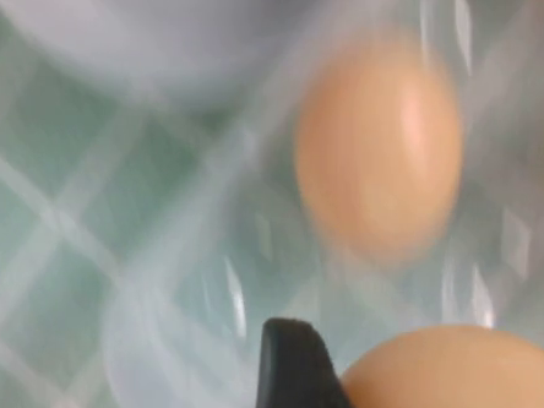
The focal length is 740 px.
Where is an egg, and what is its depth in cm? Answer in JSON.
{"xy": [379, 128], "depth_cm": 20.4}
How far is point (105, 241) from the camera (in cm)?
26.5
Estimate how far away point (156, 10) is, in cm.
24.8
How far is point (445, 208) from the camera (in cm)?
21.0
